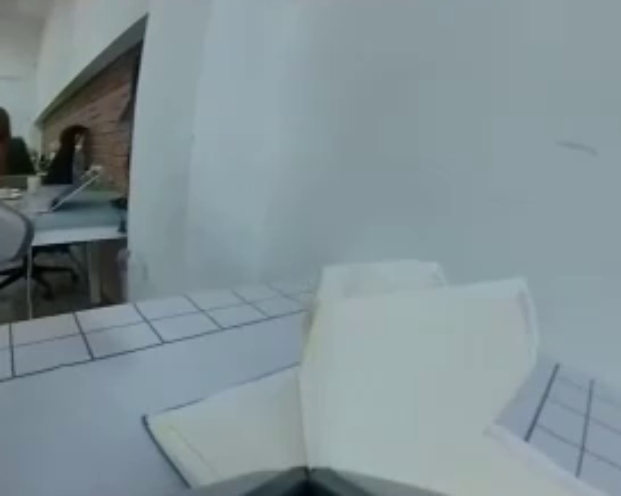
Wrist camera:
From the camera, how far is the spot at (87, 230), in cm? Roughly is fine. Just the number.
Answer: 94
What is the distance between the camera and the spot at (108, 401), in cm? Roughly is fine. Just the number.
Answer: 22
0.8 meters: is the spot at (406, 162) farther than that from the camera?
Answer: No
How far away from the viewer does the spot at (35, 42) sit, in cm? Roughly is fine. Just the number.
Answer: 314
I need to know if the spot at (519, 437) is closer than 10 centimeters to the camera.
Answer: No
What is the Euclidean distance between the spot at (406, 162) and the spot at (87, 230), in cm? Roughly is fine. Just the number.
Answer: 92
